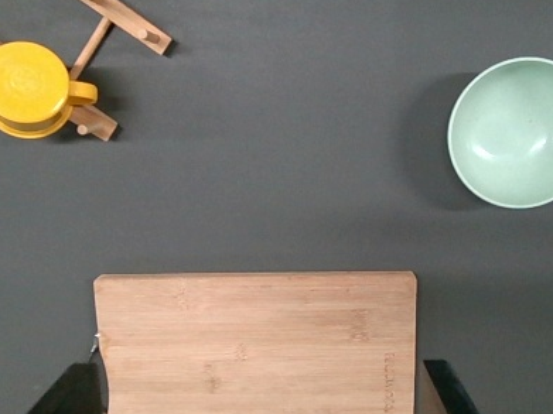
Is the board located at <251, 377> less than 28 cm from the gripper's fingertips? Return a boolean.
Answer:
false
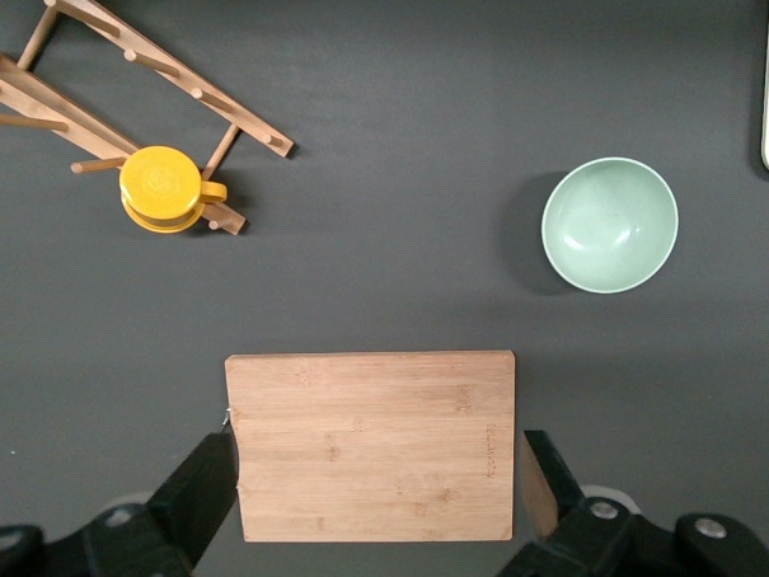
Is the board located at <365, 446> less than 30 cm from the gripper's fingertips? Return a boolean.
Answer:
false
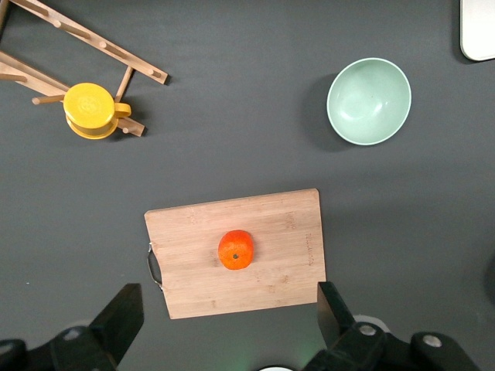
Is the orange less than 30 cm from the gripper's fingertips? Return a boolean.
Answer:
false
